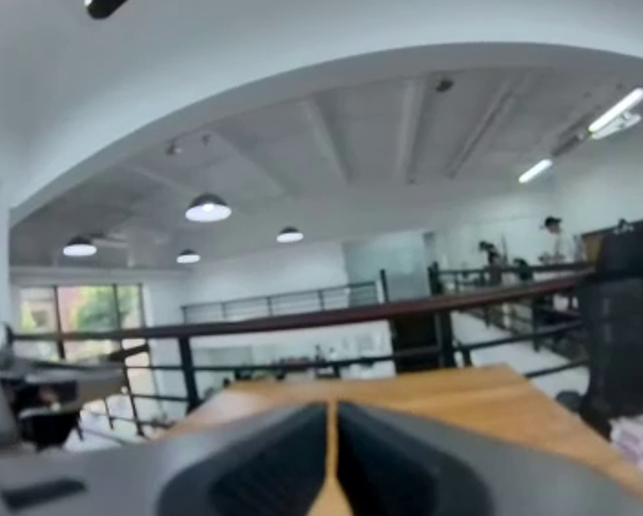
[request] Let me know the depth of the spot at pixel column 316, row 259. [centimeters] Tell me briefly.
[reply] The camera is 650 centimetres from the spot at pixel column 316, row 259.
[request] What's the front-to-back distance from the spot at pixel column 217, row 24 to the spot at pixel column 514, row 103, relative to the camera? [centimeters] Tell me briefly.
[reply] Something like 194 centimetres.
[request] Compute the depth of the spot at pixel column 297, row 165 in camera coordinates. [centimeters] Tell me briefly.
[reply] Around 525 centimetres.
